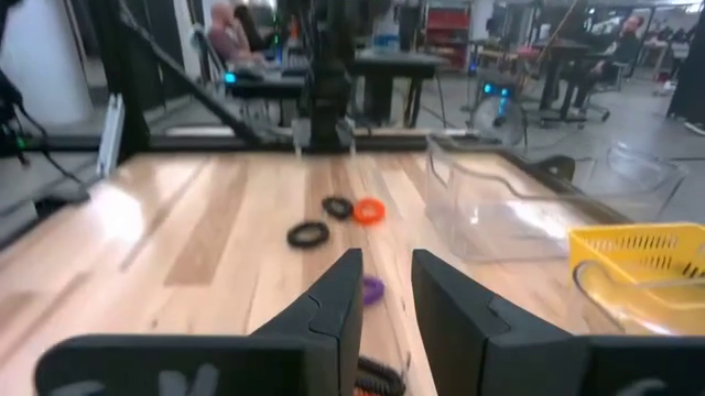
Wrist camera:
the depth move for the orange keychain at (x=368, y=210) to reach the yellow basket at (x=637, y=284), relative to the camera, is closer
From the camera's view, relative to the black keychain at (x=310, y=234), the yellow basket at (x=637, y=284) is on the right.
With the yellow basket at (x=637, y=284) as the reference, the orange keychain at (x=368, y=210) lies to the left in the picture.
